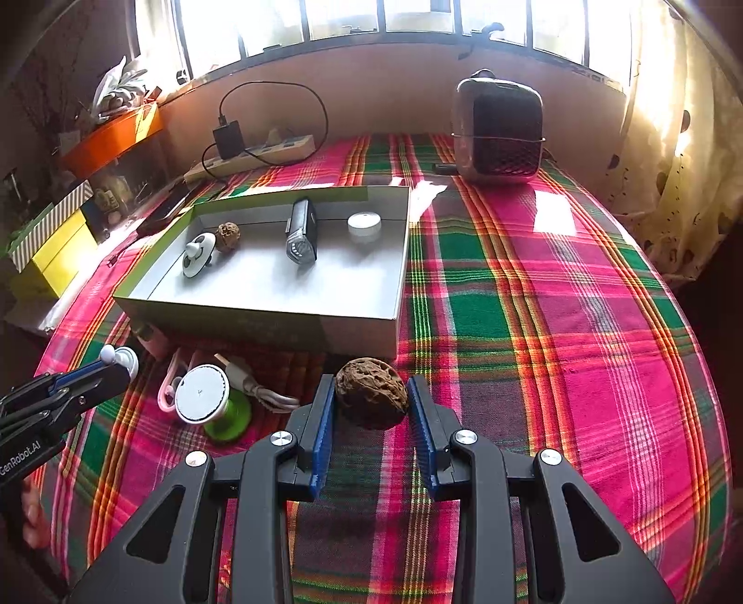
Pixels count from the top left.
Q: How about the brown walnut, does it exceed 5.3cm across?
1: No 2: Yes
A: 1: No
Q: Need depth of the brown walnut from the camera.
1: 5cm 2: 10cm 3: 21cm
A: 2: 10cm
